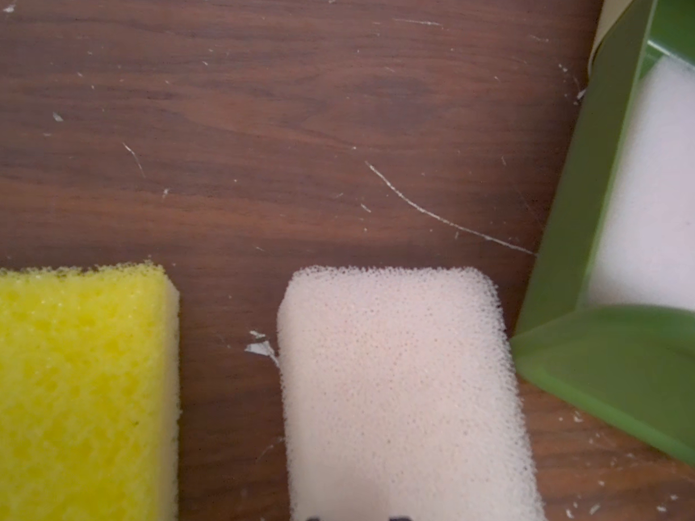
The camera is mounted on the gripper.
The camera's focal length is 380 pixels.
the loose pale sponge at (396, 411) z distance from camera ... 0.11 m
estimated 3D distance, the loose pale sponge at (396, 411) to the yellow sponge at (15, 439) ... 0.10 m
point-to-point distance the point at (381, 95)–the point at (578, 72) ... 0.11 m
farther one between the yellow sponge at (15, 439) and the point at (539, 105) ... The point at (539, 105)
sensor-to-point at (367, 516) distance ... 0.10 m
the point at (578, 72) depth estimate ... 0.22 m
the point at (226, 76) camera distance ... 0.18 m
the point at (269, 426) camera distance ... 0.12 m
